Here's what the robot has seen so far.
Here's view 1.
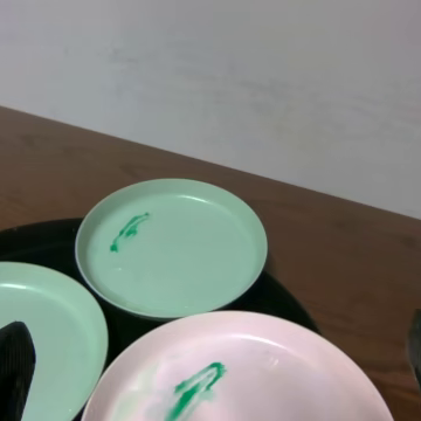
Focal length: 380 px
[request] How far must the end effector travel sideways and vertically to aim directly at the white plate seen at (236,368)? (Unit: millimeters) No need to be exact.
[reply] Right by 19 mm, down by 153 mm
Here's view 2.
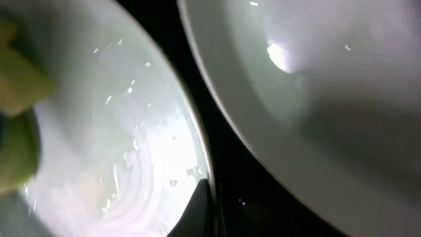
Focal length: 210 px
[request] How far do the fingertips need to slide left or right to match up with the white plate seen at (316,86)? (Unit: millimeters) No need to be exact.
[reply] Right by 40 mm
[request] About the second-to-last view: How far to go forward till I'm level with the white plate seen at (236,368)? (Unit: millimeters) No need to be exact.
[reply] Around 134 mm
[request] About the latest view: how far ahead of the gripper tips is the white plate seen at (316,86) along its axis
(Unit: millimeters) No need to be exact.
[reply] Around 5 mm
